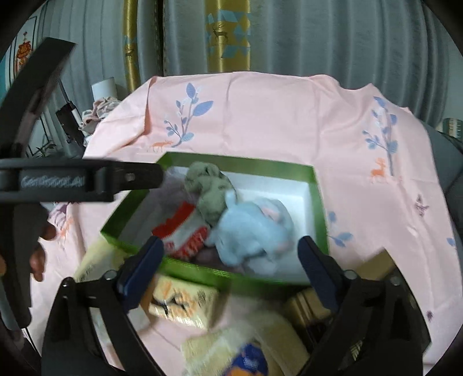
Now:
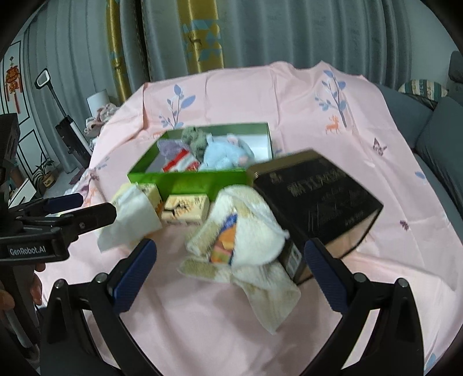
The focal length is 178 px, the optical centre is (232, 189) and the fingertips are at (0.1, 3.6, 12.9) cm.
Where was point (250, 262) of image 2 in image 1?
out of view
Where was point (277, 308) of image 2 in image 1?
out of view
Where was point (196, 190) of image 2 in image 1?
[201, 279]
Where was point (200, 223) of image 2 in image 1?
[204, 330]
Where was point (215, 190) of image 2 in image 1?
[230, 282]
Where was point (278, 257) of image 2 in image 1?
out of view
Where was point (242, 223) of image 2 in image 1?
out of view
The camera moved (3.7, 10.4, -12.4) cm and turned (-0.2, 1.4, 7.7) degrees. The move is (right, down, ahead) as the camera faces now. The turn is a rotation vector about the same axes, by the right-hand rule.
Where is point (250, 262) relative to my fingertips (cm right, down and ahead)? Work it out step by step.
Same point in image 1: out of view, so can't triangulate
Estimated depth ~ 16.0 cm
Right of the camera ~ 1.7 cm
Down from the camera ~ 7.1 cm
From the fingertips = (right, down, depth) - fingertips = (1.7, 7.1, 16.0) - (0.1, 3.6, 12.9) = (1.6, 3.5, 3.1) cm
Is that point where the fingertips would close? no
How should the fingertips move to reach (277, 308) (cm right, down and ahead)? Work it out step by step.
Same point in image 1: out of view, so can't triangulate
Estimated depth ~ 15.9 cm
Right of the camera ~ 4.9 cm
Down from the camera ~ 13.1 cm
From the fingertips = (right, down, depth) - fingertips = (4.9, 13.1, 15.9) - (0.1, 3.6, 12.9) = (4.8, 9.5, 3.0) cm
Is that point where the fingertips would close? no
